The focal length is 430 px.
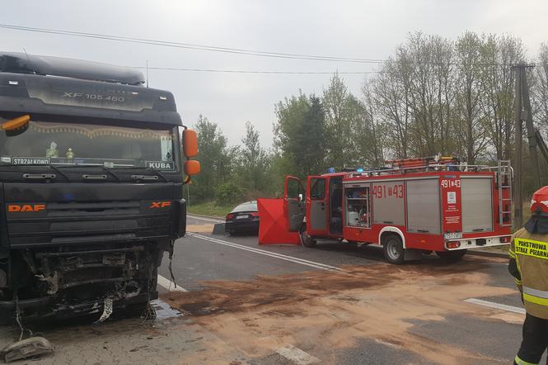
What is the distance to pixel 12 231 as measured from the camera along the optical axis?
477 centimetres

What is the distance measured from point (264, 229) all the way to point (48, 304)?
9.70m

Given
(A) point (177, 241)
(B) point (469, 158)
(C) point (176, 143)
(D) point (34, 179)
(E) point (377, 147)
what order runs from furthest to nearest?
(E) point (377, 147) → (B) point (469, 158) → (A) point (177, 241) → (C) point (176, 143) → (D) point (34, 179)

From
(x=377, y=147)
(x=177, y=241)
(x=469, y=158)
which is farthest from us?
(x=377, y=147)

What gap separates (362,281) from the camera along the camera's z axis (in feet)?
27.3

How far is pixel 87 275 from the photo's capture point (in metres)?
5.35

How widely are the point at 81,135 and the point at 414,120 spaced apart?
25.3m

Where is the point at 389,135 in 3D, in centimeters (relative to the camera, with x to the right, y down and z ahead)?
(767, -315, 2889)

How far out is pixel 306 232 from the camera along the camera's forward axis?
1388 cm

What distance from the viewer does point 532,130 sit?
14.2m

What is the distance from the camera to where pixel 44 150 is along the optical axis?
511 cm

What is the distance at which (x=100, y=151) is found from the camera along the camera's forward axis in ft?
17.9

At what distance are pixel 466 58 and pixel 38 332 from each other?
27.0 meters

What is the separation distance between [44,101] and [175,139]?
165 centimetres

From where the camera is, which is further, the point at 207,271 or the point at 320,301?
the point at 207,271

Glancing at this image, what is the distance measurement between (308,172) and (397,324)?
3264 centimetres

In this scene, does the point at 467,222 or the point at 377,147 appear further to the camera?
the point at 377,147

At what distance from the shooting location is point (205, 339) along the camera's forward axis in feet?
16.9

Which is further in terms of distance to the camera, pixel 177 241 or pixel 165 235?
pixel 177 241

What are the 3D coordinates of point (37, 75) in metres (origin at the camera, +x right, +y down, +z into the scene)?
(-2.88, -1.30, 5.29)

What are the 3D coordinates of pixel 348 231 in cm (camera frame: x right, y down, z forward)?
(207, 135, 1197)

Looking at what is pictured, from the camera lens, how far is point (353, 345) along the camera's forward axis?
15.8 ft

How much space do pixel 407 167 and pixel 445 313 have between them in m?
5.13
